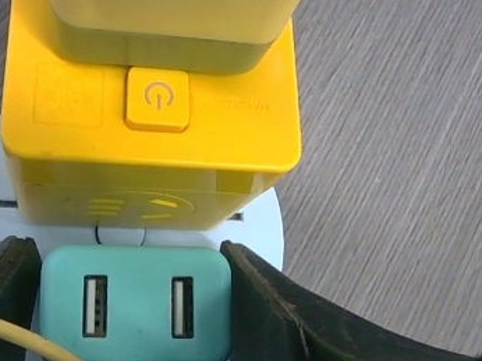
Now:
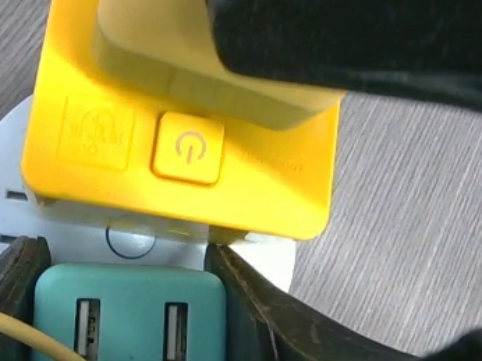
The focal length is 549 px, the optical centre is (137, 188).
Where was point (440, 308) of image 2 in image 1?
[454, 183]
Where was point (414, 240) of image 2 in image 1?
[425, 115]
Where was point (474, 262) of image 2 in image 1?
out of view
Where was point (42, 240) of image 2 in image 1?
moved
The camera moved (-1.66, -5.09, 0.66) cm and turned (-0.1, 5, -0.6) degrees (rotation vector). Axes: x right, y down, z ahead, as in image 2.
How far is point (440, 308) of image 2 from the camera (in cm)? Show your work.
In image 1: (454, 183)
Lens distortion: small
Corrected for the turn = (454, 183) rotated by (0.1, -5, 0.6) degrees = (393, 185)
Shift in y = 185 - 308 = -123 px
Pixels from centre = 185 - 188 = -3 px
Depth = (focal length * move down - pixels from centre * move ahead) / shift = (549 * (-5.09) - (-3) * 0.66) / (-123) = (-2794.41 - (-1.98)) / (-123) = -2792.43 / (-123) = 22.7 cm
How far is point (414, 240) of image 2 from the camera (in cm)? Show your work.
In image 1: (425, 115)
Lens distortion: small
Corrected for the turn = (425, 115) rotated by (0.1, -5, 0.6) degrees = (367, 120)
Shift in y = 120 - 240 = -120 px
Pixels from centre = 120 - 188 = -68 px
Depth = (focal length * move down - pixels from centre * move ahead) / shift = (549 * (-5.09) - (-68) * 0.66) / (-120) = (-2794.41 - (-44.88)) / (-120) = -2749.53 / (-120) = 22.9 cm
